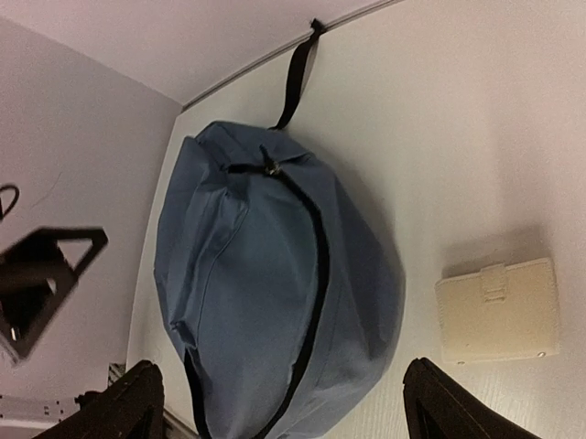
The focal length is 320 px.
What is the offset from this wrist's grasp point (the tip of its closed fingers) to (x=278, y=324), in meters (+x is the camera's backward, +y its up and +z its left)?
(-0.158, -0.035, 0.009)

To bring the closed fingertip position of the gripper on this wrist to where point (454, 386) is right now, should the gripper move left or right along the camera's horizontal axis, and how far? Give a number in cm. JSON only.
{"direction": "right", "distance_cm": 4.4}

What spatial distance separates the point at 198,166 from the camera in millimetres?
360

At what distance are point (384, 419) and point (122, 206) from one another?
0.73 meters

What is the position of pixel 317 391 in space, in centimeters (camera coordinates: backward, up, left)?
(-21.4, -13.0, -2.3)

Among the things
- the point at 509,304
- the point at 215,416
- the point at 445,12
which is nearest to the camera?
the point at 509,304

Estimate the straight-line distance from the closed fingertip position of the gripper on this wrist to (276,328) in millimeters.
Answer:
166

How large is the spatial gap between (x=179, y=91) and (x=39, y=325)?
77.3 cm

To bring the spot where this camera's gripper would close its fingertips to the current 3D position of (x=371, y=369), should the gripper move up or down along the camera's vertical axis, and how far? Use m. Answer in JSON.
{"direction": "down", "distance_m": 0.077}

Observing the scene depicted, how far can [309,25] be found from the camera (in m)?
0.53

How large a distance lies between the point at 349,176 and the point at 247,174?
5.10 inches

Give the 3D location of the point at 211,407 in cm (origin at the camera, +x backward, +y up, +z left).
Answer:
(-30.4, -21.0, 8.3)

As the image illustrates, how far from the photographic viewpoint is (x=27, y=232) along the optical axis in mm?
540

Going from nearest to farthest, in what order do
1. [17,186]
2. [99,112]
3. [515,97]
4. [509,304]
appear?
[509,304] < [515,97] < [17,186] < [99,112]

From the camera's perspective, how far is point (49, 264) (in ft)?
0.58

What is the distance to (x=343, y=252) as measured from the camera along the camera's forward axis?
25.2cm

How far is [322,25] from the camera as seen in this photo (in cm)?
51.6

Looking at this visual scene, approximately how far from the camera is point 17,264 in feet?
0.52

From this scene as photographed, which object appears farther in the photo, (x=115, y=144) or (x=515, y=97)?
(x=115, y=144)

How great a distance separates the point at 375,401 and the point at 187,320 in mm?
232

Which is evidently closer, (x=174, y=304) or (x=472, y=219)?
(x=472, y=219)

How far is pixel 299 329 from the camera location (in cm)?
23.0

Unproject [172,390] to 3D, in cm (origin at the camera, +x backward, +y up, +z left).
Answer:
(-50.4, -31.8, 21.2)

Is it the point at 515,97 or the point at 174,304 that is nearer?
the point at 515,97

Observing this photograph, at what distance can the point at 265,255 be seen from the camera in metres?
0.28

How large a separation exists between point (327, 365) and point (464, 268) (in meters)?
0.15

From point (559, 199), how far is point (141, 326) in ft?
2.54
